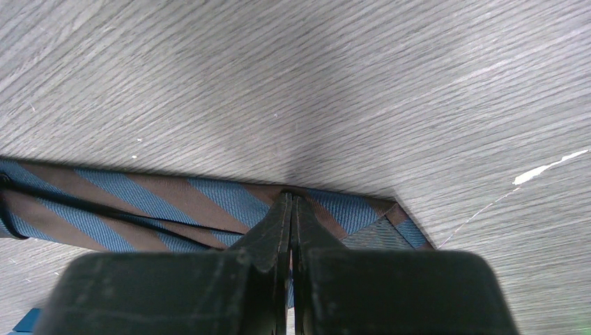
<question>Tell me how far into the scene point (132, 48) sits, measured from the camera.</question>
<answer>0.121 metres</answer>
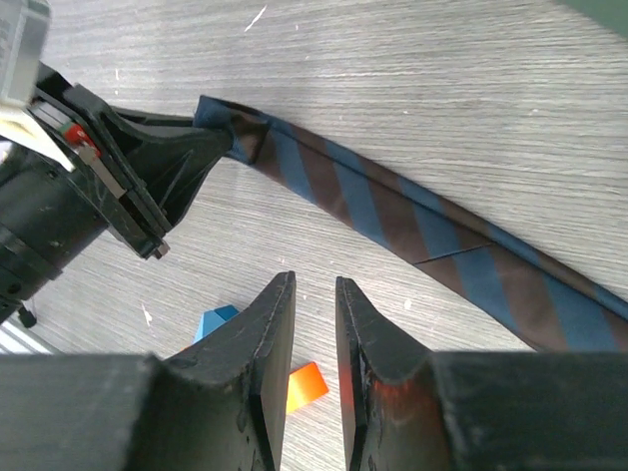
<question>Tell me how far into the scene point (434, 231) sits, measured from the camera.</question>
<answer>0.250 metres</answer>
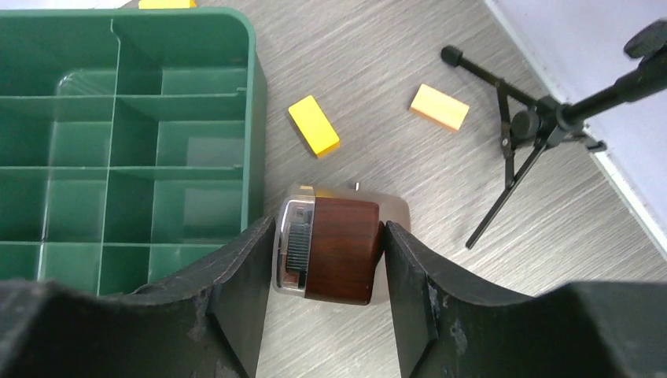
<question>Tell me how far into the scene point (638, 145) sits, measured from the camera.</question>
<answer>0.323 metres</answer>
